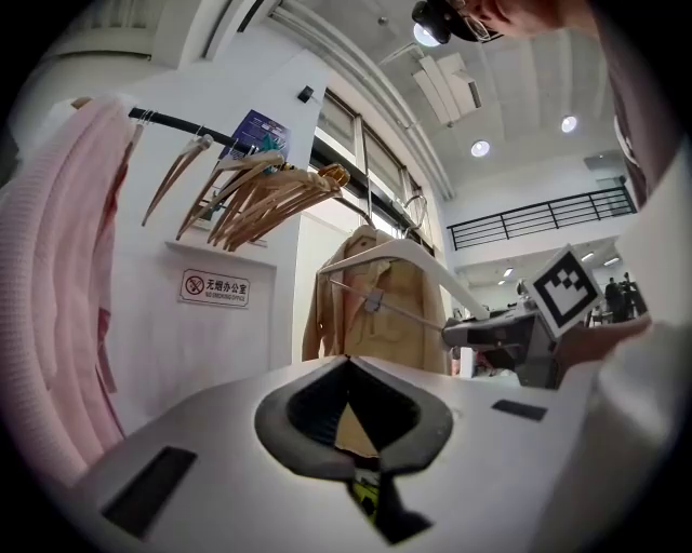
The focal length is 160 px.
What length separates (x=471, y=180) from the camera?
3.894 metres

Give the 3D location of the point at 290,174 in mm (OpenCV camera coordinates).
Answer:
(-85, -156, 220)

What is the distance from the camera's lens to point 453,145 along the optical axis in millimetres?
3409

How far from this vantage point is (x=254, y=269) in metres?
0.608

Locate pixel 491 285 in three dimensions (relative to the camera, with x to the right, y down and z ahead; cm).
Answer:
(433.3, 29.6, 391.5)

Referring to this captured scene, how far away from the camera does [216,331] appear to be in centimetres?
47.7

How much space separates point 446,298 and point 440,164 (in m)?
3.524

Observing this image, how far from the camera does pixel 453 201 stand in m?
4.244

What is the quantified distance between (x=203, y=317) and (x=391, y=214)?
2.360m

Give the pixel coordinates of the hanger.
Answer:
(395, 254)

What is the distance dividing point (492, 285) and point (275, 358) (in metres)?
5.708

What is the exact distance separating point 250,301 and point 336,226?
1157 mm

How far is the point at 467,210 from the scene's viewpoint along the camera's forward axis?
397.7cm

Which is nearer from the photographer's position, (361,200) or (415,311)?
(415,311)

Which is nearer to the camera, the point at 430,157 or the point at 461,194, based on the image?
the point at 430,157

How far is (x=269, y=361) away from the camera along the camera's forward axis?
57.9cm

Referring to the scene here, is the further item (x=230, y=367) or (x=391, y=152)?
(x=391, y=152)

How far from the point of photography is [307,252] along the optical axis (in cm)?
125.1
